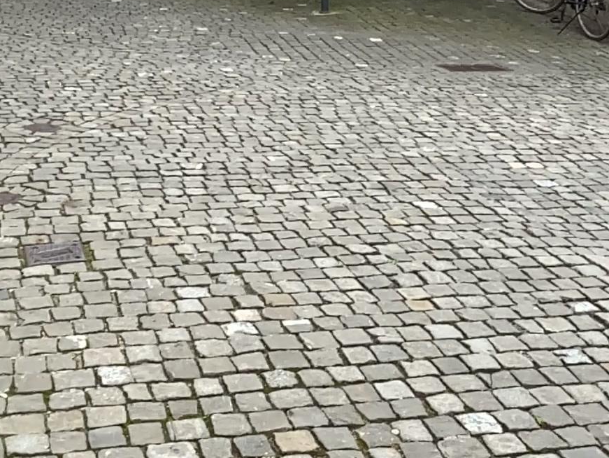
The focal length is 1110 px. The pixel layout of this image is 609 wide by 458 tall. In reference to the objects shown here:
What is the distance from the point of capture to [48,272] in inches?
153

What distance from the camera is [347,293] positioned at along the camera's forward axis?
3.83 m

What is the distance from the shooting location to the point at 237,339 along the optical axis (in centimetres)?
339

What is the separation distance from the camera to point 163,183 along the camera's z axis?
196 inches

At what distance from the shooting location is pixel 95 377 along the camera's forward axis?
3114 mm

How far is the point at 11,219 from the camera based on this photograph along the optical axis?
443 centimetres

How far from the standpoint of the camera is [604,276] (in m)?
4.17

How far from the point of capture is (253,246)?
4261 millimetres

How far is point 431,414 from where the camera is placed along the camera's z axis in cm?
301
